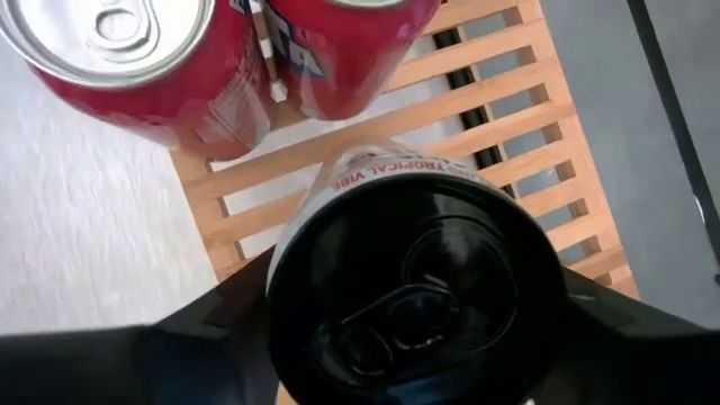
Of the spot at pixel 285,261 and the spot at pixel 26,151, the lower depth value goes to the spot at pixel 285,261.
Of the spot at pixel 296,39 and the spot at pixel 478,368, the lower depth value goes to the spot at pixel 478,368.
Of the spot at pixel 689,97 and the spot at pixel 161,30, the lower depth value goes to the spot at pixel 161,30.
